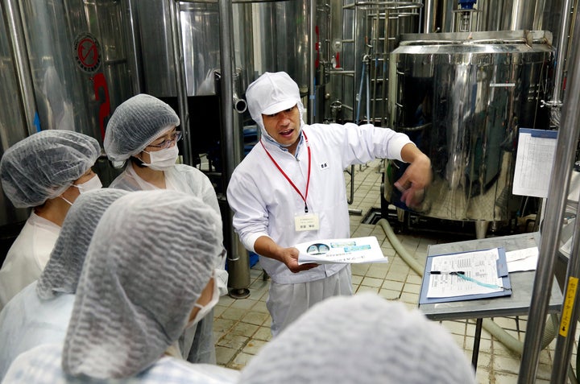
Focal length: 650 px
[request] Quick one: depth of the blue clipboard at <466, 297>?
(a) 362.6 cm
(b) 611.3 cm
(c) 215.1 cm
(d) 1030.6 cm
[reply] c
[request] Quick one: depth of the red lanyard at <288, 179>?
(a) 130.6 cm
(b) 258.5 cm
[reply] b
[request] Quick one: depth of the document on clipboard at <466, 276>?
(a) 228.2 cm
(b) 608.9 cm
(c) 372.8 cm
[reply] a
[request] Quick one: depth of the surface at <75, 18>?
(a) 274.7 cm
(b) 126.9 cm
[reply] a
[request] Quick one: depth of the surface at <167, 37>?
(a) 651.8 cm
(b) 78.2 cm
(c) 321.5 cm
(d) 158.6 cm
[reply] c
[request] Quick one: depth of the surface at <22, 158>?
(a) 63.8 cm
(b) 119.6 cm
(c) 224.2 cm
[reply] c
